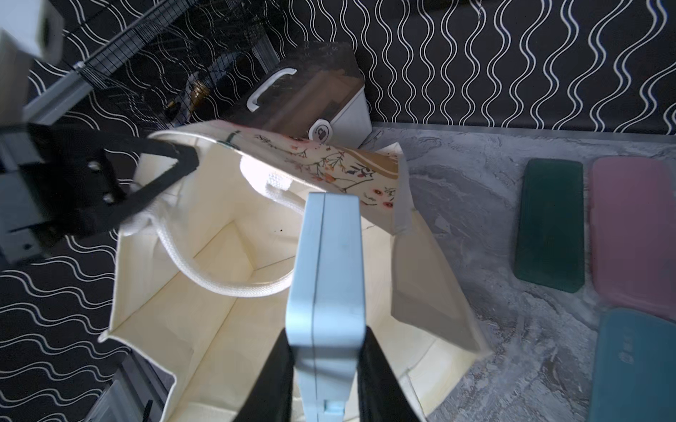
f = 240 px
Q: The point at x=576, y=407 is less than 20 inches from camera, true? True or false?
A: true
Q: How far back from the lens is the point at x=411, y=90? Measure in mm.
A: approx. 569 millimeters
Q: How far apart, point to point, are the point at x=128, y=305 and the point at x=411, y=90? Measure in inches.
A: approx. 24.3 inches
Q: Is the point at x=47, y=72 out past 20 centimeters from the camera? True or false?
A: true
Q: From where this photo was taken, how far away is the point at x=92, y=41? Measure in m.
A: approx. 0.385 meters
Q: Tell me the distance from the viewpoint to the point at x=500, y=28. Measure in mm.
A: approx. 424 millimeters
